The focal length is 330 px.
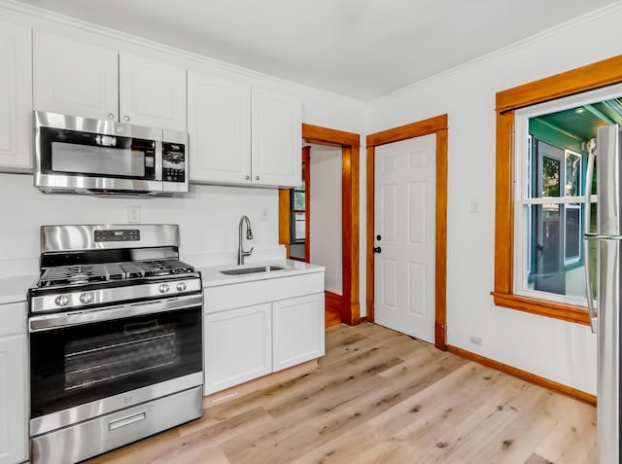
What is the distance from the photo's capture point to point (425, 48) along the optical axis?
8.25ft

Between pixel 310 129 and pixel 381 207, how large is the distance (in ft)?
3.70

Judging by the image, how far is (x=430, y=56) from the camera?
8.73 feet

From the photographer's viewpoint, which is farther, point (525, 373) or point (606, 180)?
point (525, 373)

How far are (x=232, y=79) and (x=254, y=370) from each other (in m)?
2.34

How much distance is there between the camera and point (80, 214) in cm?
221

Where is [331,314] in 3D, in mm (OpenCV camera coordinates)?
(256, 1014, 4086)

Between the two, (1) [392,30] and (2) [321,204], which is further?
(2) [321,204]

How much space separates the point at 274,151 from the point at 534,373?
2584 millimetres

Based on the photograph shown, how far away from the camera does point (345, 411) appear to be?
2137 millimetres

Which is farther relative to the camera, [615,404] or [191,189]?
[191,189]

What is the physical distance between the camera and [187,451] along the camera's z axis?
5.86 feet

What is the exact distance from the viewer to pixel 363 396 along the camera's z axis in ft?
7.59

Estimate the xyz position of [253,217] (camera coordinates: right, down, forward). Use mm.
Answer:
(-515, -130, 2967)

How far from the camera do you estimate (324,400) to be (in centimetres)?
227

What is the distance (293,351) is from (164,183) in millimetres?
1509

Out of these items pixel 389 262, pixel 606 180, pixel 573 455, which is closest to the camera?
pixel 606 180

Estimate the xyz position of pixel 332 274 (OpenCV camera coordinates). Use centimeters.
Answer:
(28, 54, 423)

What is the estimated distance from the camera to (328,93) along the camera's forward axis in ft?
11.2

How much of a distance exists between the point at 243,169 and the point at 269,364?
145 centimetres

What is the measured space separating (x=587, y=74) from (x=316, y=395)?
2756 millimetres

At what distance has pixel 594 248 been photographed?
2.26m

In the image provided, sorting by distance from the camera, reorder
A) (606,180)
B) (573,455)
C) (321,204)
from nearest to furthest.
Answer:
1. (606,180)
2. (573,455)
3. (321,204)
